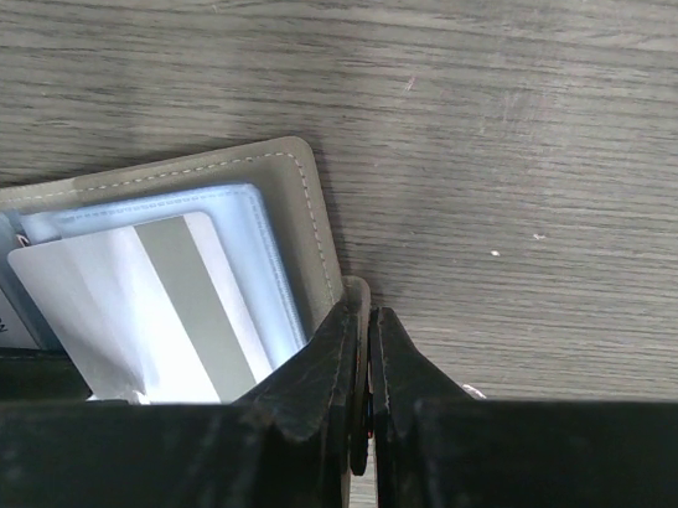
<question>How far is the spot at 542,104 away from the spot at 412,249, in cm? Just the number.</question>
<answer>4.9</answer>
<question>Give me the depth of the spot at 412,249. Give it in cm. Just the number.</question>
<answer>14.5</answer>
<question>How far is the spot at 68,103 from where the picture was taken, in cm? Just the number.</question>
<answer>13.1</answer>
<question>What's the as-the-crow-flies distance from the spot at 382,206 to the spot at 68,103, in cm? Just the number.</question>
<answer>7.9</answer>
